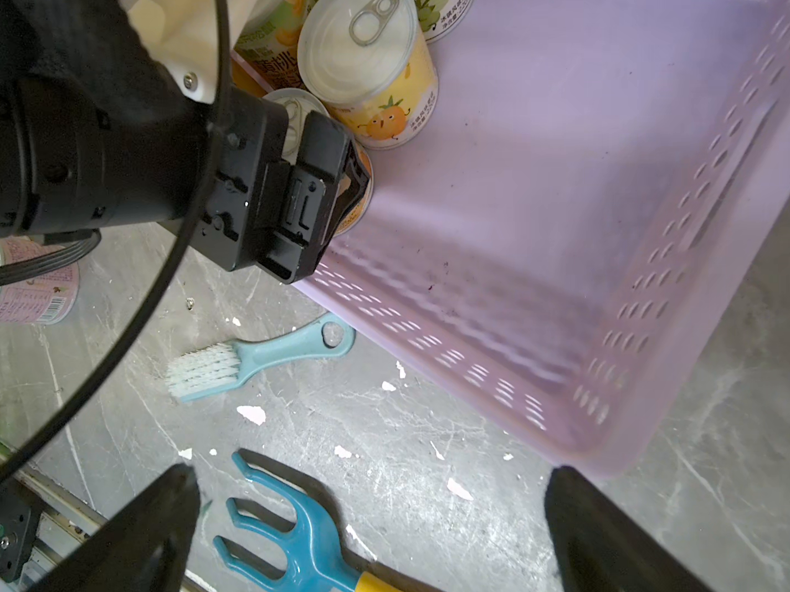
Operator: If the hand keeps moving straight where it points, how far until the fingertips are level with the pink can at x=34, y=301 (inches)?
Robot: approx. 8.9 inches
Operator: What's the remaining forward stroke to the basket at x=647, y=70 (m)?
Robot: approx. 0.183 meters
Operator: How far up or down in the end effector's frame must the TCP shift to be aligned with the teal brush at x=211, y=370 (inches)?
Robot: down 4.0 inches
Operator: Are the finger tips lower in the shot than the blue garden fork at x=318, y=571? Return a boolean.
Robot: false
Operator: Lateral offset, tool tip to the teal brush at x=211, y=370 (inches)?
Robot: left 4.6 inches
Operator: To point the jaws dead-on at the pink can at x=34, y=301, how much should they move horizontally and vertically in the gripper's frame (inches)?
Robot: left 11.9 inches, down 3.4 inches
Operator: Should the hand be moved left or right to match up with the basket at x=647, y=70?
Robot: right
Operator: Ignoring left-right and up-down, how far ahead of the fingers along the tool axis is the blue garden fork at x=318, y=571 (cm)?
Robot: approx. 7.2 centimeters
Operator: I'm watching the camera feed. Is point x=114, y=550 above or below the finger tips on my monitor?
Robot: below
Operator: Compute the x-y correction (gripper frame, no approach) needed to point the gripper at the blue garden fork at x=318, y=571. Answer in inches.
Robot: left 1.2 inches, down 7.0 inches
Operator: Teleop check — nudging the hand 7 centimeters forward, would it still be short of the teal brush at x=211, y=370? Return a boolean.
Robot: true
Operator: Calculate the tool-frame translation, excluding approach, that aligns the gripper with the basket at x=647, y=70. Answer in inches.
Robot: right 6.5 inches, up 3.5 inches
